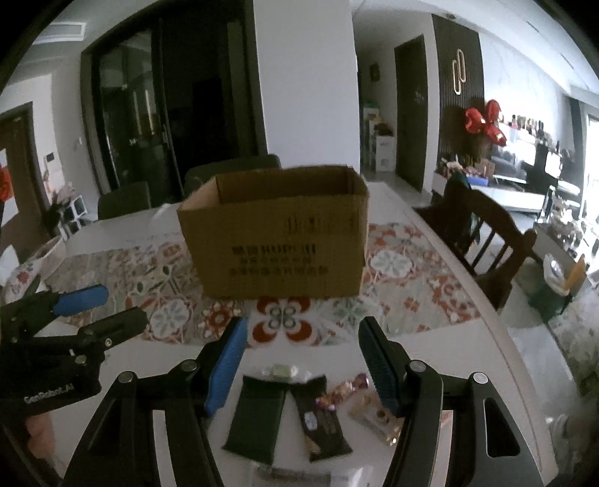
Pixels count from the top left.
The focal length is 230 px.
- distance from camera to point column 332, row 409 (millimeters): 186
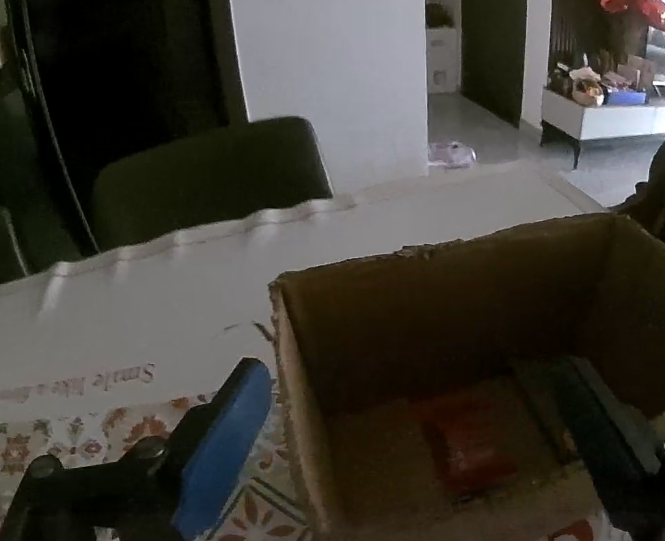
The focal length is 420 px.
- distance from camera to point column 404, row 425 (millimeters): 298
